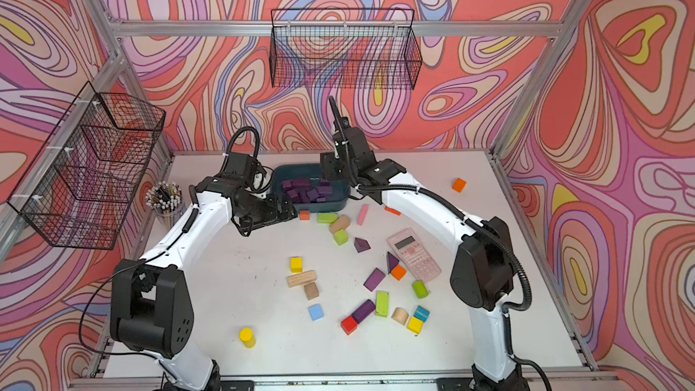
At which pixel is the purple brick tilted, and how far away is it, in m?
(305, 197), 1.073 m
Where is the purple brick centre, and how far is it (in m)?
(376, 277), 0.926 m
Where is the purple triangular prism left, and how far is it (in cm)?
(360, 245), 96.5 cm
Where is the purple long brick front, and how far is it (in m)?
(367, 306), 0.861 m
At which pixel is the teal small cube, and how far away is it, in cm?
(423, 314), 84.4 cm
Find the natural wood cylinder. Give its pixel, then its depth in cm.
(400, 314), 86.0 cm
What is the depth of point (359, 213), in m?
1.049
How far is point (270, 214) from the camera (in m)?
0.776
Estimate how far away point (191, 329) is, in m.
0.505
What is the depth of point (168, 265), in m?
0.470
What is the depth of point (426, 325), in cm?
85.5
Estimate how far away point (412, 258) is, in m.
0.953
